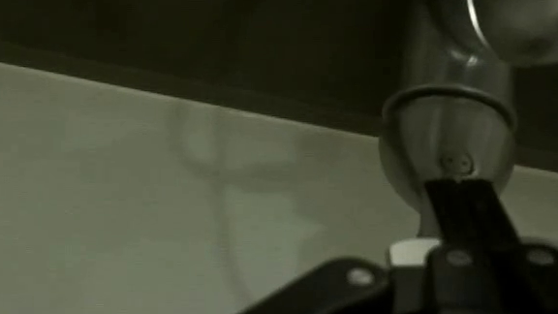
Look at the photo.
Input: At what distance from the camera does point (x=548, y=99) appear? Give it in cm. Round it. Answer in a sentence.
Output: From where the picture was taken, point (x=548, y=99) is about 36 centimetres away.
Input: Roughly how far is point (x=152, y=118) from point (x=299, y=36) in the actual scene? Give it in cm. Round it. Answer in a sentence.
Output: The distance from point (x=152, y=118) to point (x=299, y=36) is 9 centimetres.
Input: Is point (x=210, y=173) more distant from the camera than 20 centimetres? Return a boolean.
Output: true
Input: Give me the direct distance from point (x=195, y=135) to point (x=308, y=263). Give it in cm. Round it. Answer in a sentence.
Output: Measured in 3D, the distance from point (x=195, y=135) to point (x=308, y=263) is 9 centimetres.
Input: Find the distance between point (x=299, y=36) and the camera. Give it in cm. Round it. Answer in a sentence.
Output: From the lens, point (x=299, y=36) is about 37 centimetres away.
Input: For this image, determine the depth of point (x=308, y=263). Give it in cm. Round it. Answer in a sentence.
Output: Measured from the camera, point (x=308, y=263) is 34 centimetres away.
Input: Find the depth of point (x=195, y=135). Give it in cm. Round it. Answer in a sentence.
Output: In camera coordinates, point (x=195, y=135) has a depth of 37 centimetres.
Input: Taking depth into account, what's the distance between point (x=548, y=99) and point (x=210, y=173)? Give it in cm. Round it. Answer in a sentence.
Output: A string stretched from point (x=548, y=99) to point (x=210, y=173) would measure 18 centimetres.
